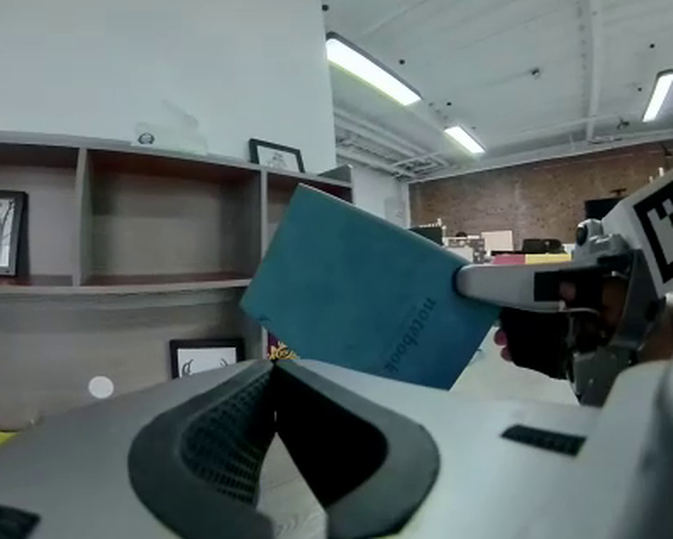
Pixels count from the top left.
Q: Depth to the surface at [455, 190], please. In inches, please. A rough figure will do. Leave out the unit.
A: 190
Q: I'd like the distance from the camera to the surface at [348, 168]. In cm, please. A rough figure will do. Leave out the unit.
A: 62
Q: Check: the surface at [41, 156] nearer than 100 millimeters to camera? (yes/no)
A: No.
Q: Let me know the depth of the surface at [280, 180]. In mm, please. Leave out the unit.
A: 517
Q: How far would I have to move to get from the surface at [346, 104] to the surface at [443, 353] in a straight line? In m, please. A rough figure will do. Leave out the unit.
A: 3.30
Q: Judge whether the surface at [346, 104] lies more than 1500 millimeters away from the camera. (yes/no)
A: Yes.
